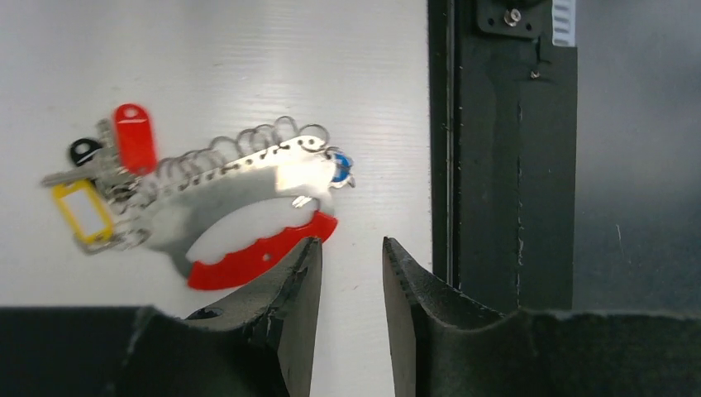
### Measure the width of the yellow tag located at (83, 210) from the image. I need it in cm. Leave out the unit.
2.5

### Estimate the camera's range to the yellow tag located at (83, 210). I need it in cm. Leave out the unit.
23.9

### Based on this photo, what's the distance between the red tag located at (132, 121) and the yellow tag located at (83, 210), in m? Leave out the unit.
0.068

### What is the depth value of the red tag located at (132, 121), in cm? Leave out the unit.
24.3

